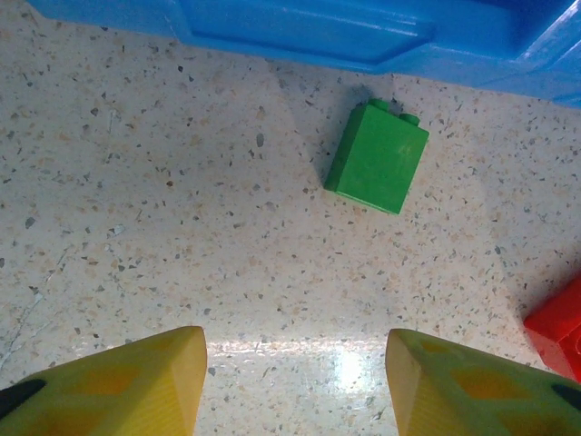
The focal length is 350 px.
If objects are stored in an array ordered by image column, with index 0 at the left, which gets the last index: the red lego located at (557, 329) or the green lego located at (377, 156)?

The red lego.

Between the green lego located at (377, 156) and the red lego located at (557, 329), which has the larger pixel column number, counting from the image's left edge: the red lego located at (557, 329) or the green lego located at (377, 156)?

The red lego.

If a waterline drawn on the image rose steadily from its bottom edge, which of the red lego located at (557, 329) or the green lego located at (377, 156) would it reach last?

The green lego.

